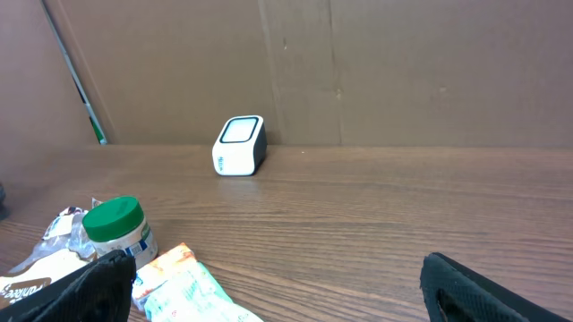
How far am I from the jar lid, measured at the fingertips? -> 32.2 centimeters.
